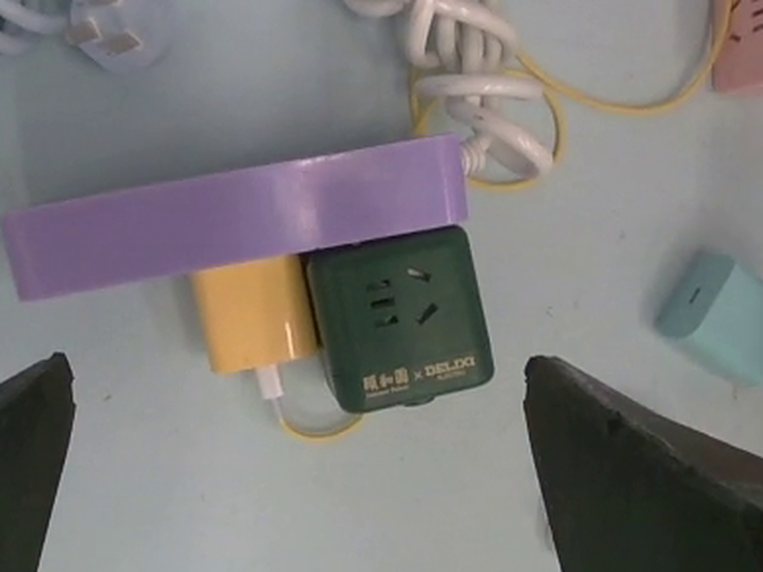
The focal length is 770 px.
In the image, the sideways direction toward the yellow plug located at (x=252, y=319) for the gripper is left.
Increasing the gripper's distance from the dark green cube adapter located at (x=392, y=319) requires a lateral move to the left.
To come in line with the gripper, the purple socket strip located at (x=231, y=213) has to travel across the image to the right.
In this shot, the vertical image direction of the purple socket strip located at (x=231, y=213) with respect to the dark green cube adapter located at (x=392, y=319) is up.
